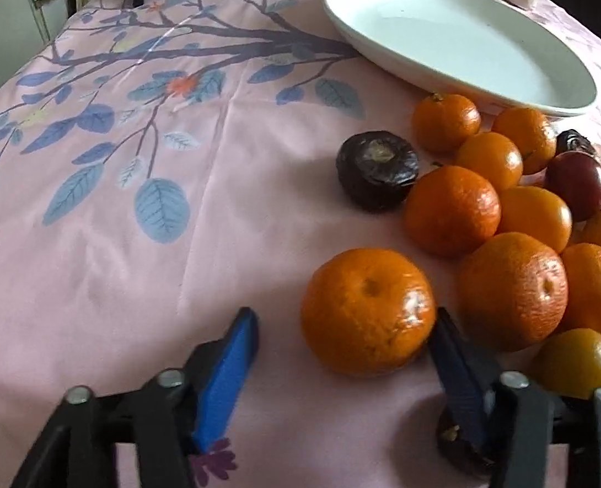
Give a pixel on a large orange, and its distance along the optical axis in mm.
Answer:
(368, 309), 96 mm

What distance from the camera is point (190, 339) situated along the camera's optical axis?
12.2 centimetres

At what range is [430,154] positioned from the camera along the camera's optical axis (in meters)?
0.170

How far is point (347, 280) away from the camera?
4.03 inches

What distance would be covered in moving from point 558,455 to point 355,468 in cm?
8.4

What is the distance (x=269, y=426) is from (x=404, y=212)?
0.323 feet

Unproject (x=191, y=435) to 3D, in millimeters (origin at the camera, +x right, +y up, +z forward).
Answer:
(-26, -44, 66)

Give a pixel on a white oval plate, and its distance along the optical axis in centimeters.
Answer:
[457, 41], 24.3 centimeters

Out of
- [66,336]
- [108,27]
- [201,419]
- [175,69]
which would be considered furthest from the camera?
[108,27]

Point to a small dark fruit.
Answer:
[457, 438]

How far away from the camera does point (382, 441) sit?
100 millimetres

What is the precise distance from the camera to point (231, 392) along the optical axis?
93 mm

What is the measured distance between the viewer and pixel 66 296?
0.420ft

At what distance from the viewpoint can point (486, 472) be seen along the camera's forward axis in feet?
0.260

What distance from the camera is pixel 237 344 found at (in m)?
0.101

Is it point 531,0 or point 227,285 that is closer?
point 227,285

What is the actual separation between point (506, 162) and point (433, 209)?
55 millimetres

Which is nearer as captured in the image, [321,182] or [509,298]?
[509,298]

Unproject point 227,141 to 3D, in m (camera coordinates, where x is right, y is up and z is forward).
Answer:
(-0.040, 0.055, 0.175)

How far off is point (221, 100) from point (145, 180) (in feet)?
0.238
